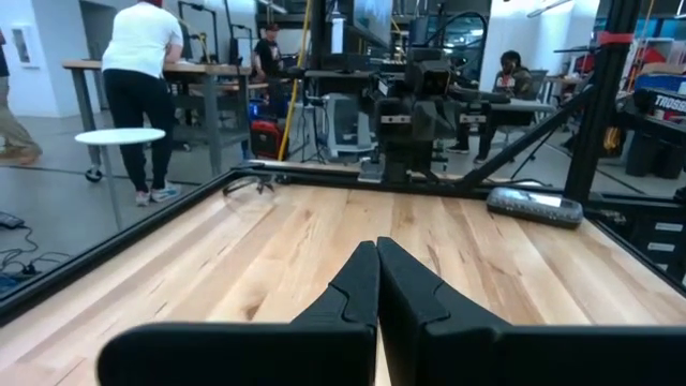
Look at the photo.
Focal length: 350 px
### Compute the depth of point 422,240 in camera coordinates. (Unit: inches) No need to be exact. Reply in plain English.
Point 422,240 has a depth from the camera of 22 inches.

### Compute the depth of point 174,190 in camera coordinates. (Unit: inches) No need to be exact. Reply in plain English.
Point 174,190 has a depth from the camera of 105 inches.

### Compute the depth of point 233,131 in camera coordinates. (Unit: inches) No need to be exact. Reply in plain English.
Point 233,131 has a depth from the camera of 131 inches.

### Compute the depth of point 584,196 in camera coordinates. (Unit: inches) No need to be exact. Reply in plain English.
Point 584,196 has a depth from the camera of 28 inches.

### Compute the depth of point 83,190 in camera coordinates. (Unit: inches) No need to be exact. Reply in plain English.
Point 83,190 has a depth from the camera of 110 inches.

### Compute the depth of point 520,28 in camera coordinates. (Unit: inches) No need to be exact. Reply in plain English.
Point 520,28 has a depth from the camera of 167 inches.

